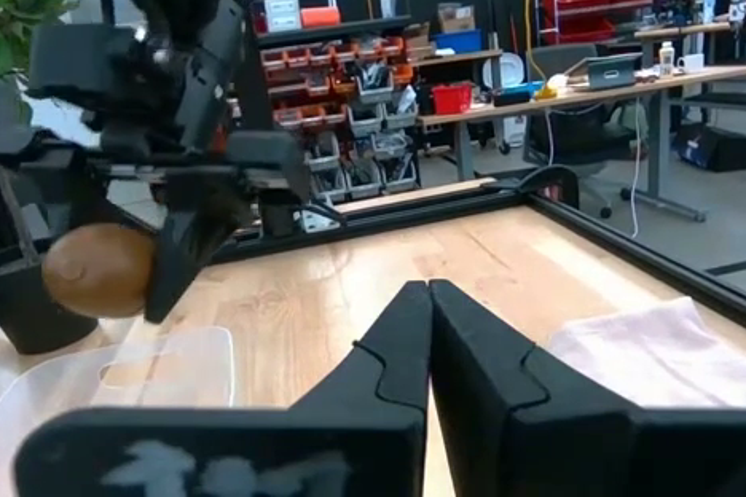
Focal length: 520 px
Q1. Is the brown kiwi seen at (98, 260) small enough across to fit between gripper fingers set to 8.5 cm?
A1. Yep.

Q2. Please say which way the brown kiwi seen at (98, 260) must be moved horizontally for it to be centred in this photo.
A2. Right.

